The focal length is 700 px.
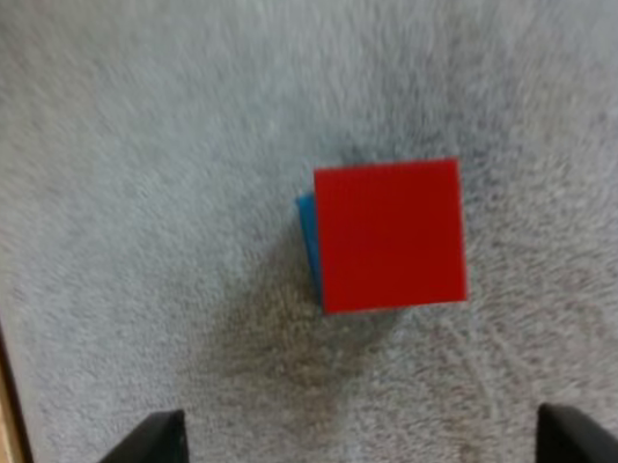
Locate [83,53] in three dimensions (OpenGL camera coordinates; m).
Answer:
(-0.081, 0.064, -0.260)

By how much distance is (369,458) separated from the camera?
0.820 feet

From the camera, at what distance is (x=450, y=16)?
247 mm

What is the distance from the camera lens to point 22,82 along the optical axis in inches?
10.29

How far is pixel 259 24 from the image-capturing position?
255 mm

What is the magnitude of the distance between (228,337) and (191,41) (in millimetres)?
108

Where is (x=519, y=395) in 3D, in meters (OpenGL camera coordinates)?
(0.075, -0.058, -0.247)

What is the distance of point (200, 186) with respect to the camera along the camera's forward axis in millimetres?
259

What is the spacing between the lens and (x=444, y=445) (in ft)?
0.81

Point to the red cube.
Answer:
[391,236]

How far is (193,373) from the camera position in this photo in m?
0.26

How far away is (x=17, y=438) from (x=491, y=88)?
21.2 centimetres

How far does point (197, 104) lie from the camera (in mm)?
258

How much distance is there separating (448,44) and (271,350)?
0.13 metres

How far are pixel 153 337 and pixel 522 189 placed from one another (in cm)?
14.4

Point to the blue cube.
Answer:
(307, 232)
